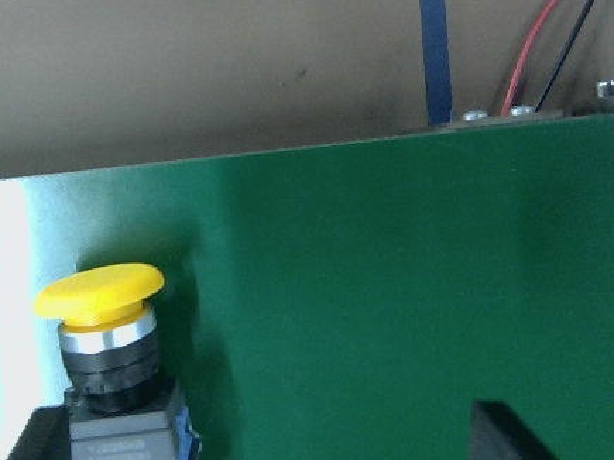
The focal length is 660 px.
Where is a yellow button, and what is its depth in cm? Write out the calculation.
Location: (103, 298)
Edge pixels: (34, 311), (163, 286)
Apparent size = sqrt((163 - 34)^2 + (311 - 286)^2) = 131 px
Actual size: about 4.0 cm
Distance = focal length * actual size / apparent size = 660 * 4.0 / 131 = 20.2 cm
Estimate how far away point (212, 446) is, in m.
0.217
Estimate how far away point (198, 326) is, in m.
0.216
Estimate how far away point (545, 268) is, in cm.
20.5
